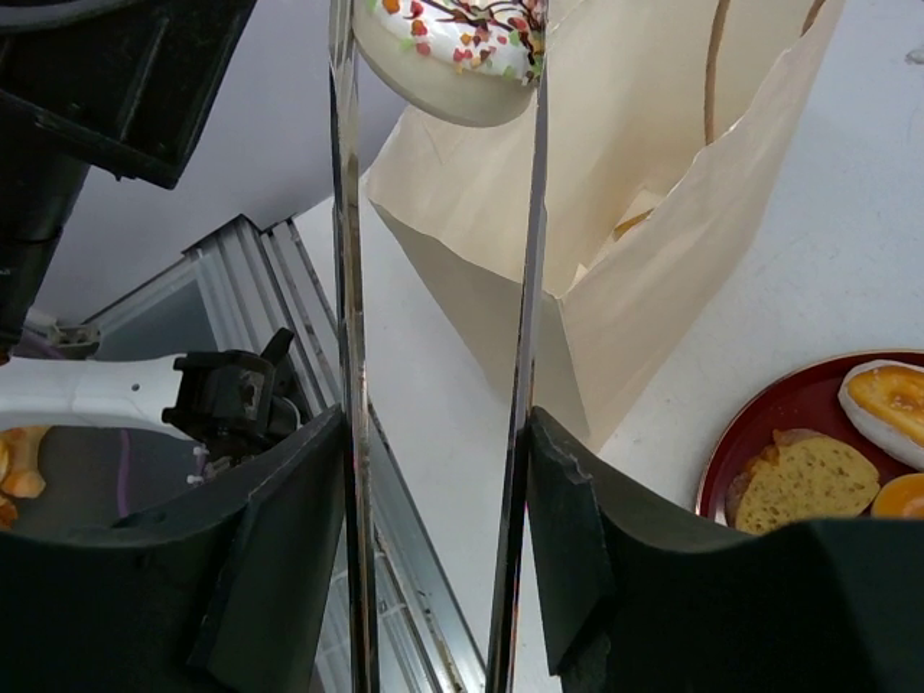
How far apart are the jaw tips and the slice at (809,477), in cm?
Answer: 38.5 cm.
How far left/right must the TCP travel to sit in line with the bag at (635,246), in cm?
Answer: 8.4 cm right.
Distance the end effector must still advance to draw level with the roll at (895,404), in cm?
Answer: 15.0 cm.
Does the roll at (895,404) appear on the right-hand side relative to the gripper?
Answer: Yes.
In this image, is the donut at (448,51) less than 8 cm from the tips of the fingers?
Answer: No.
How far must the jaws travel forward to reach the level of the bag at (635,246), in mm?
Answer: 119 mm.
